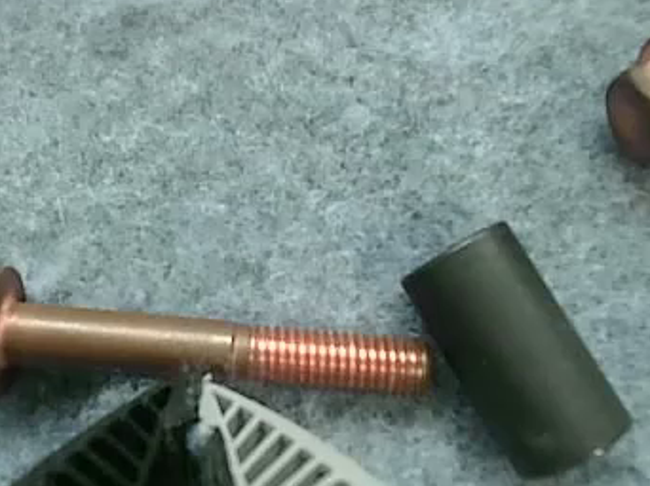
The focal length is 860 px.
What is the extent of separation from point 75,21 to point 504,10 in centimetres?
7.1

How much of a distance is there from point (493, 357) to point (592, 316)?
0.071 feet

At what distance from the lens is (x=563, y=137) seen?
0.141m

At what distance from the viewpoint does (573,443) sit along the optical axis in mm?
121

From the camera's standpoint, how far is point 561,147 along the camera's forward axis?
0.461ft

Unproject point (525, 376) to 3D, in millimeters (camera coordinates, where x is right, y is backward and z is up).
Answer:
(28, -123, -19)

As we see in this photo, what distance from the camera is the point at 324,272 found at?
13.9 centimetres

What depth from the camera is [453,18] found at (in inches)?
5.65

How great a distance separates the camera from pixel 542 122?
0.463ft

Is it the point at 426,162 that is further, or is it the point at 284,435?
the point at 426,162

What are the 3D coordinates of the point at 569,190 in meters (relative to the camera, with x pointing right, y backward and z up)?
(0.038, -0.140, 0.008)

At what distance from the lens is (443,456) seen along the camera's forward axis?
135 millimetres

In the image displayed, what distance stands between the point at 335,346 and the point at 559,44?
60mm

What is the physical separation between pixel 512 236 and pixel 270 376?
4.1cm

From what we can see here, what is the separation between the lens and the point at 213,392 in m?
0.124

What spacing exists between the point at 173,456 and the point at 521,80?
80mm

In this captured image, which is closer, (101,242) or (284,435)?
(284,435)

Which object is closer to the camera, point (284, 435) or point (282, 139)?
point (284, 435)

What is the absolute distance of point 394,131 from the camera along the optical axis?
0.141m

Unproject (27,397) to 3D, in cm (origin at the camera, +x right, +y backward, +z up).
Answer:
(-4.9, -13.6, -2.5)

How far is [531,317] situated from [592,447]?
0.019 meters
